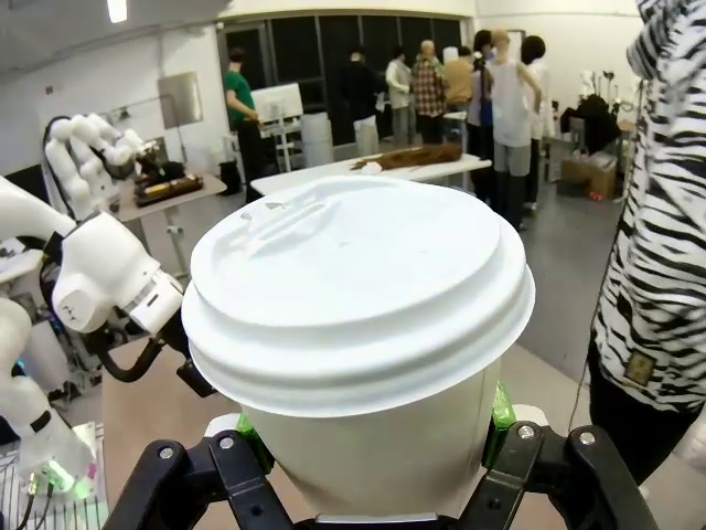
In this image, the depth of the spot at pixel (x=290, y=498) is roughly 51 centimetres.
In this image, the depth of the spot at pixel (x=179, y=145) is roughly 570 centimetres.
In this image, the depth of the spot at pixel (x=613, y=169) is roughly 375 centimetres.
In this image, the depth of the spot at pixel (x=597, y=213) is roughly 353 centimetres.
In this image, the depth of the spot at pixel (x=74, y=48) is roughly 403 centimetres.
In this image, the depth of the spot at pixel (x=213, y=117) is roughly 583 centimetres.
